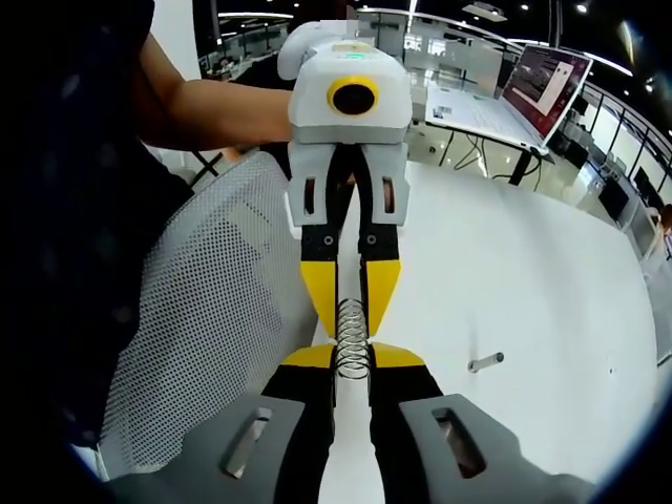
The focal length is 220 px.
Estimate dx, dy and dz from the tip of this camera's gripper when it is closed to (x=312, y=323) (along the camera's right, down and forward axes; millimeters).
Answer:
(-46, 35, 149)

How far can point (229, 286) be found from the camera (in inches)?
7.45

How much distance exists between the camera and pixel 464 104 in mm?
397

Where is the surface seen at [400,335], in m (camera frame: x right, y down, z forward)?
(0.066, 0.103, 0.246)

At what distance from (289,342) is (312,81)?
265 millimetres

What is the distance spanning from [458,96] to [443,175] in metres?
0.27

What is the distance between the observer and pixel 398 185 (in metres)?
0.14

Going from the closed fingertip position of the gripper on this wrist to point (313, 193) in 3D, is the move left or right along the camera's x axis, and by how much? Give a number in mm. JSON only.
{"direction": "left", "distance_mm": 24}

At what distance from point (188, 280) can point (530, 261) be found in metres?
0.49

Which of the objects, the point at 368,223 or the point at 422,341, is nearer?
the point at 368,223

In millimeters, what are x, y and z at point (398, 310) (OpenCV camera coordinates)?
(67, 76, 266)

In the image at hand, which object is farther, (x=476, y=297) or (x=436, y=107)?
(x=436, y=107)

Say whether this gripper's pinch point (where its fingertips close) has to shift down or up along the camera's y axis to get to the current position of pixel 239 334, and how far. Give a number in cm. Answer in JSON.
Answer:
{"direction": "down", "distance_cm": 2.5}

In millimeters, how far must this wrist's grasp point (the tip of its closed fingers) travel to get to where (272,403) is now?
76

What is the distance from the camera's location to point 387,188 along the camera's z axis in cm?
14.3

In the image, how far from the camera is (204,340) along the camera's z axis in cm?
16.0

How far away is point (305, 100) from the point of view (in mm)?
102

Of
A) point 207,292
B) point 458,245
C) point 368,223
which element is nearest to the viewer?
point 368,223

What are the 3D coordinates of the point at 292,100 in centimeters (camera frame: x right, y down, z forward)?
(-3.0, -8.6, 10.5)

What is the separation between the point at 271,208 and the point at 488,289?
0.31m

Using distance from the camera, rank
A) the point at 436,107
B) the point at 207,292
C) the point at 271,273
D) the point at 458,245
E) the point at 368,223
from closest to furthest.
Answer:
the point at 368,223
the point at 207,292
the point at 271,273
the point at 458,245
the point at 436,107

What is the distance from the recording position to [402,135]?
0.13 metres

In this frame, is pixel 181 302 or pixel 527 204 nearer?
pixel 181 302

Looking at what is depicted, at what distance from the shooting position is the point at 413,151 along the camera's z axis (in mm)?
2009

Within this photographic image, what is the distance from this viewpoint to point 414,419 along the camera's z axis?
0.05 metres

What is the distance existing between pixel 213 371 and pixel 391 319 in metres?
0.21

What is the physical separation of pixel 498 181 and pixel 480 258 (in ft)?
0.96
